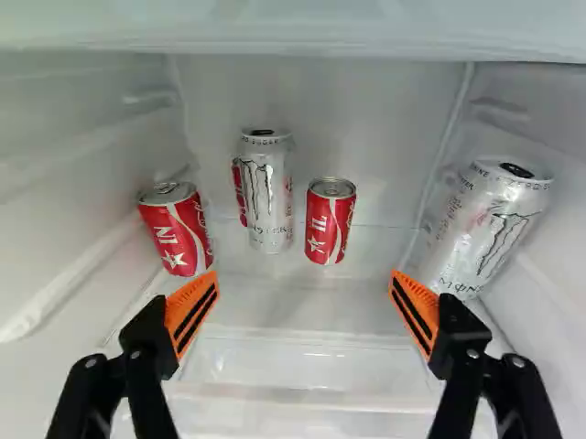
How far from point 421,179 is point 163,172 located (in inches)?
14.27

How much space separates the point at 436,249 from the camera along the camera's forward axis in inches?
8.56

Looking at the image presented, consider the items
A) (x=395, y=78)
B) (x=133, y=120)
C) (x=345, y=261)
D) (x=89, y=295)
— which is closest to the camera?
(x=89, y=295)

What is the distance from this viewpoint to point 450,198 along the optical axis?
19.7 centimetres

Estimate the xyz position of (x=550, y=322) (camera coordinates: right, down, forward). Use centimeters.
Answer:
(20.8, 7.8, 17.5)

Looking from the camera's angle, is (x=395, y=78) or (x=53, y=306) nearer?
(x=53, y=306)

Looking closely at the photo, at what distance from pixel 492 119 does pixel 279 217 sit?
26.5 cm

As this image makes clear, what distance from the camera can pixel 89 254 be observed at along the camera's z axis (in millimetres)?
184

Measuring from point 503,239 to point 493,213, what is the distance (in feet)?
0.09

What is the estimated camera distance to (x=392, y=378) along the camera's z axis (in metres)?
0.34

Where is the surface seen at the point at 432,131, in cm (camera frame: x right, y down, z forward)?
(17.8, -13.4, 29.6)

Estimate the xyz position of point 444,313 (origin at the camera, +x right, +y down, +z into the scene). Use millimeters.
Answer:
(76, 45, 116)

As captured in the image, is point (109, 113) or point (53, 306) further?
point (109, 113)

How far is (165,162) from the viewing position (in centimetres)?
27.0

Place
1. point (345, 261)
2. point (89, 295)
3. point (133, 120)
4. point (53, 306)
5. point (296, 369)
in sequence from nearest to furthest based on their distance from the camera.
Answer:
point (53, 306)
point (89, 295)
point (133, 120)
point (296, 369)
point (345, 261)

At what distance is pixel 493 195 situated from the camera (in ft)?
0.54

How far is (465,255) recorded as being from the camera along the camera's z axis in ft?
0.64

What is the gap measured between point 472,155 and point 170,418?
363mm

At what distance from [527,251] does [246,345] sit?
392 mm

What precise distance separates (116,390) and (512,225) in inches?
10.86

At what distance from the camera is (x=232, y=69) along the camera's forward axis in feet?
0.87

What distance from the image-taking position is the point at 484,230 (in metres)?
0.18

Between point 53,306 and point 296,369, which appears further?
point 296,369
